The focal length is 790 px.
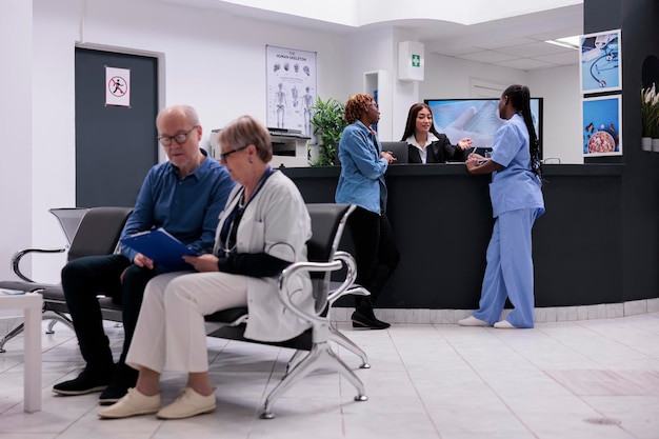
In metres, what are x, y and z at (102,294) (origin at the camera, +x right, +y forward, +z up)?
(-0.96, 3.35, -0.32)

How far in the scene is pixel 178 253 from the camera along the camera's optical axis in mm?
2893

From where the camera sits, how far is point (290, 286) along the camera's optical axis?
2.90 meters

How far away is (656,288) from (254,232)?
4.19 m

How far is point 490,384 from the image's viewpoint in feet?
11.1

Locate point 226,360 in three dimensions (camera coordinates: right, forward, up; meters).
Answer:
(-0.51, 3.95, -0.70)

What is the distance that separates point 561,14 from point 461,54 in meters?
2.18

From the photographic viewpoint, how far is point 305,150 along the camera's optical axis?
8062 mm

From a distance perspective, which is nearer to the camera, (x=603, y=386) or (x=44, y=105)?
(x=603, y=386)

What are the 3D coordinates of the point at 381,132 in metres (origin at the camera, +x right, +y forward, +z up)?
(0.59, 9.00, 0.99)

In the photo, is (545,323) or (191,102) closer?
(545,323)

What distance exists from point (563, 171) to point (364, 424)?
317 cm

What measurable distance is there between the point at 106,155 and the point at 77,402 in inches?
181

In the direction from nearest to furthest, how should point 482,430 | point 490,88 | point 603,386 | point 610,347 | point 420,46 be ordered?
point 482,430 → point 603,386 → point 610,347 → point 420,46 → point 490,88

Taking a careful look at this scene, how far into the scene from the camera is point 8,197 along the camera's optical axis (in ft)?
15.8

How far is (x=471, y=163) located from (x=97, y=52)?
391cm

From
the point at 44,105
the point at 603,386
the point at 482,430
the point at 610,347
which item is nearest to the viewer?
the point at 482,430

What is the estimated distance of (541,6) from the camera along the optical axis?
824 cm

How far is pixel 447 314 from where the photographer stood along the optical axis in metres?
5.28

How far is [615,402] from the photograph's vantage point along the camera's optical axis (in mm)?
3035

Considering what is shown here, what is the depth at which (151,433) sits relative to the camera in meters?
2.62

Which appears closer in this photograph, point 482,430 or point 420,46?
point 482,430

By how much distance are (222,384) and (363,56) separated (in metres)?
6.43
